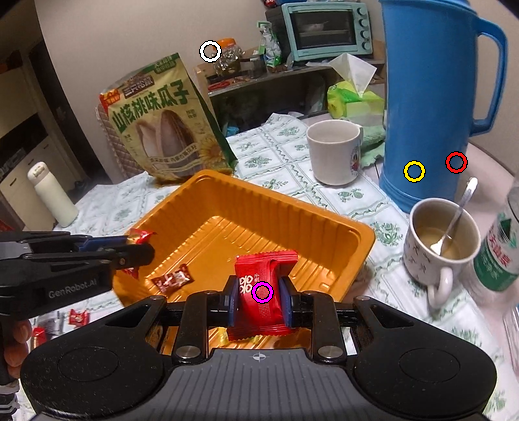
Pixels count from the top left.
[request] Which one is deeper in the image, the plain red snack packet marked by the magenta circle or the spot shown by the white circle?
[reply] spot shown by the white circle
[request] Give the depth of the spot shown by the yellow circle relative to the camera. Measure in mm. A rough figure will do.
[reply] 266
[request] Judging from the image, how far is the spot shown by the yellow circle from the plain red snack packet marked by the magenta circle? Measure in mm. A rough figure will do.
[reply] 268
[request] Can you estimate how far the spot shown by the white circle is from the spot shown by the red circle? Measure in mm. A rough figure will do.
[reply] 1223
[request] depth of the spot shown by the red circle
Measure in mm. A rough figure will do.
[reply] 229
